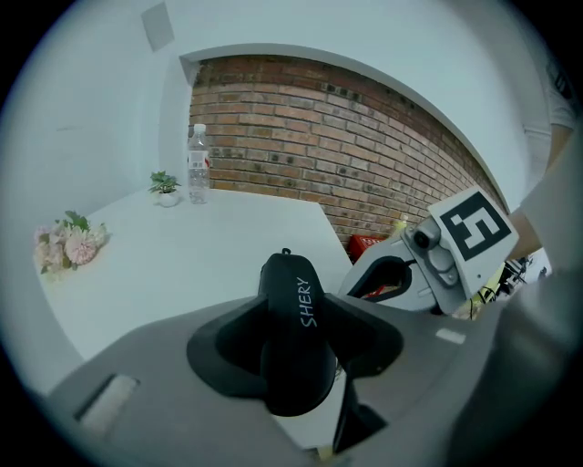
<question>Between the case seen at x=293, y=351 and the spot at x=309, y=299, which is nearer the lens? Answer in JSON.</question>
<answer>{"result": "case seen at x=293, y=351"}</answer>
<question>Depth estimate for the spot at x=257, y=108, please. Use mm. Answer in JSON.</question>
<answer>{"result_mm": 517}</answer>
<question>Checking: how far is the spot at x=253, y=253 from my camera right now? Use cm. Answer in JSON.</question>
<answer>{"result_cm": 23.1}</answer>
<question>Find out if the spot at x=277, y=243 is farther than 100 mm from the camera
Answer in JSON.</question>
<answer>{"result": true}</answer>
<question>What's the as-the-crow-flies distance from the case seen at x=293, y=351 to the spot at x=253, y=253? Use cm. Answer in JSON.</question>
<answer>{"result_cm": 17.5}</answer>
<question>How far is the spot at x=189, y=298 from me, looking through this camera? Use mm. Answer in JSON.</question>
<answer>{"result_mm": 133}</answer>
